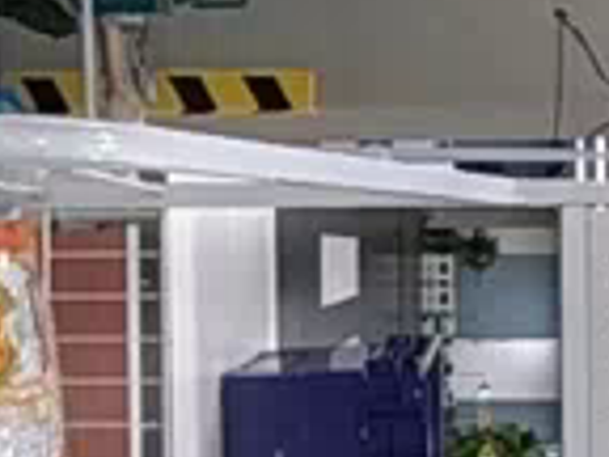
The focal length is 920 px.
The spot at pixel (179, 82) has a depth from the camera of 2.30 m.
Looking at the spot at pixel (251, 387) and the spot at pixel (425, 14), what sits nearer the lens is the spot at pixel (251, 387).
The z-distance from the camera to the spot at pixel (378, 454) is 1.38 m.
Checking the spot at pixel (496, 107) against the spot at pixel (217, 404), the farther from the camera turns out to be the spot at pixel (496, 107).
